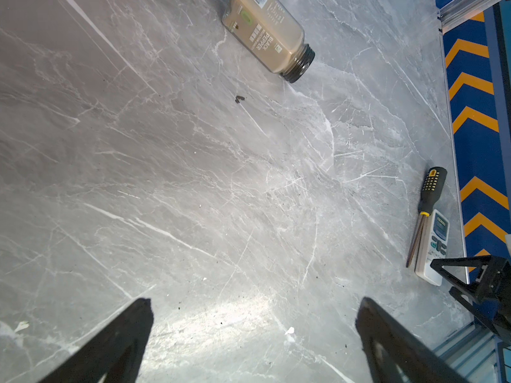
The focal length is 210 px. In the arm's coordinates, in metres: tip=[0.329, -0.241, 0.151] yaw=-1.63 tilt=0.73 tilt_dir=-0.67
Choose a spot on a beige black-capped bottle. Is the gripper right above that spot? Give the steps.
Beige black-capped bottle: pixel (261, 23)
Going straight down, the gripper lands at: (190, 257)
Offset right in the picture ≈ 0.058 m
Offset up in the picture ≈ 0.226 m
Picture right, in the arm's axes = (cos(yaw), sin(yaw)) = (cos(-1.63), sin(-1.63)) = (-0.059, -0.998)
Picture up, in the arm's axes = (-sin(yaw), cos(yaw)) = (0.998, -0.059)
Move = offset right × picture right + offset up × picture up = 0.058 × (-0.059, -0.998) + 0.226 × (0.998, -0.059) = (0.222, -0.071) m
Goal = tip + move = (0.329, -0.241) + (0.222, -0.071) = (0.551, -0.312) m
Distance to move = √(0.222² + (-0.071)²) = 0.233 m
Lined up (within 0.02 m)? 0.233 ≥ 0.02, so no
